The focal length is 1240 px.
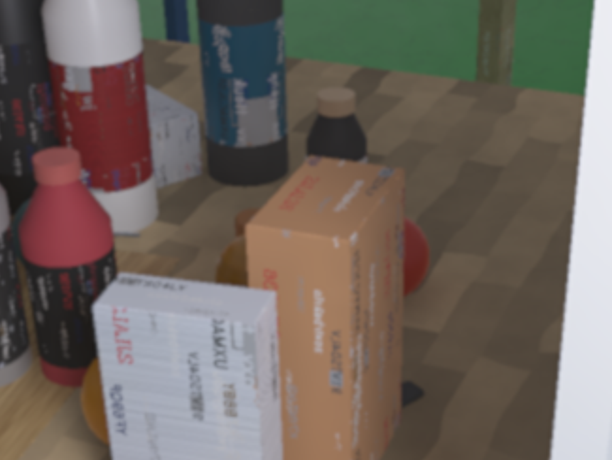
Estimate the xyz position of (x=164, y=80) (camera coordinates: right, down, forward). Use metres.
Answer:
(-0.156, -0.165, 1.379)

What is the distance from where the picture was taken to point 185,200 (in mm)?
1109

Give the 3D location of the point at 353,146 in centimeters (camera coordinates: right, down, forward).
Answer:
(3.7, -6.6, 98.5)

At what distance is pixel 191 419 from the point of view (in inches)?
26.12

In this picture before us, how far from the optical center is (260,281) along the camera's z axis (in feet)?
2.22

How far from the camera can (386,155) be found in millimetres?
1185

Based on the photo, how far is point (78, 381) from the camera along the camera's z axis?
0.85 m

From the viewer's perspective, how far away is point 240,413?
652mm

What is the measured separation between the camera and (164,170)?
1130 mm

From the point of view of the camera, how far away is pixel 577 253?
419 millimetres

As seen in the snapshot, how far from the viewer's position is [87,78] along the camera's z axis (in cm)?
98.7
